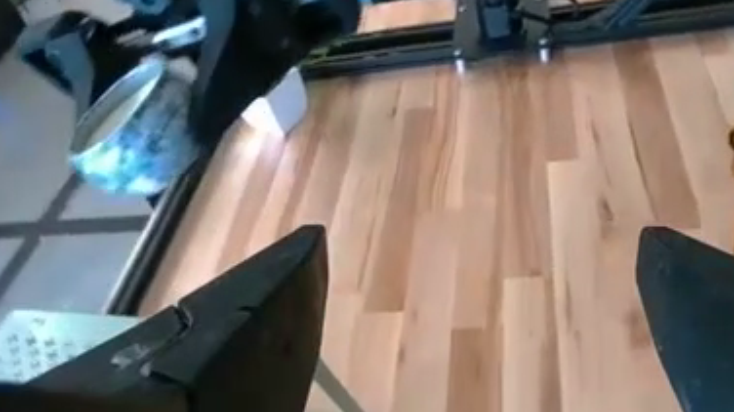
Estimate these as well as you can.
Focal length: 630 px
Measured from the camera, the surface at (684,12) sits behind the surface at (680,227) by nineteen centimetres.
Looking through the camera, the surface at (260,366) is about eight centimetres away.
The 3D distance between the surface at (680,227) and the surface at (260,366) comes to fifty-five centimetres.
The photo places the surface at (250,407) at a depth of eight centimetres.
